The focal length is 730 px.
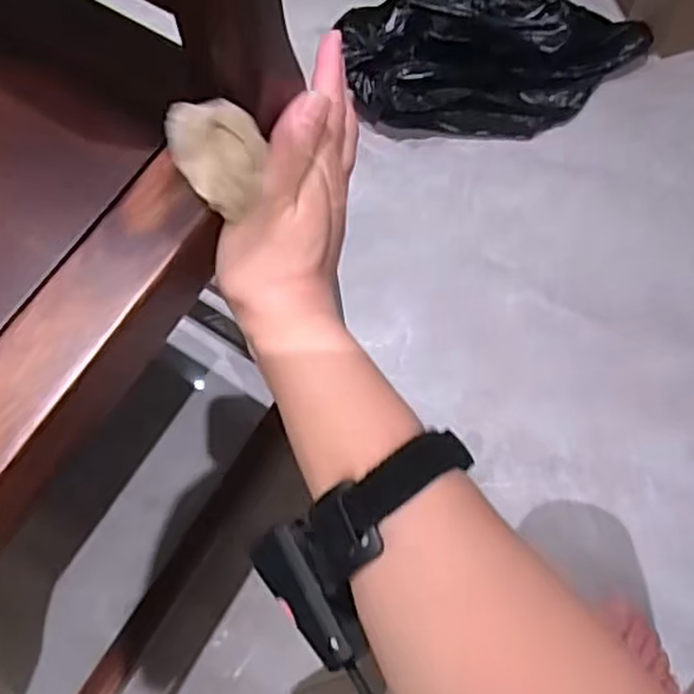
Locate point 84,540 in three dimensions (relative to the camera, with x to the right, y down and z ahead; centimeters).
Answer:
(-25.0, 18.5, 71.4)

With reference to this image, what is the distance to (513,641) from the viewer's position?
10.40 inches

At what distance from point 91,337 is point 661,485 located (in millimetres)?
615

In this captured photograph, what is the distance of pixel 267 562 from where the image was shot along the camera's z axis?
347 millimetres

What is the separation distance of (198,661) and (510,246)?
0.538 meters

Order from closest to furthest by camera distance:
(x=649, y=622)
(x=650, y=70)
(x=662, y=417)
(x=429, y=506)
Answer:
(x=429, y=506)
(x=649, y=622)
(x=662, y=417)
(x=650, y=70)

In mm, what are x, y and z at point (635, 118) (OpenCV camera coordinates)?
(364, -288, 907)

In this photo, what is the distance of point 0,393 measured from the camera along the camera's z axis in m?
0.294

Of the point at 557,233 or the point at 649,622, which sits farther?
the point at 557,233

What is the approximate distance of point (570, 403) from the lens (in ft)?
2.499

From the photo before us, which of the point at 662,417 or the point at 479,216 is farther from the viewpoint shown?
the point at 479,216

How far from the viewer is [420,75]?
82.0 centimetres

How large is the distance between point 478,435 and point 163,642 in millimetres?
350

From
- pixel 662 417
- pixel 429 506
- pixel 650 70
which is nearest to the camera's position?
pixel 429 506

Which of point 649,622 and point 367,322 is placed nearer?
point 649,622

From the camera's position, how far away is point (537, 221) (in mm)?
850

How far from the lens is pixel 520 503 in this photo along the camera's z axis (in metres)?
0.720

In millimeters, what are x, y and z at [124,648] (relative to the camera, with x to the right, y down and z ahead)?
(-176, 239, 593)

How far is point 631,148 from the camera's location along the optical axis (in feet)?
2.912

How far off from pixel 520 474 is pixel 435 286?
225mm

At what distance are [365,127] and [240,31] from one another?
2.099 feet

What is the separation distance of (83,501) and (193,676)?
0.637ft

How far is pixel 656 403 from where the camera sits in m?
0.762
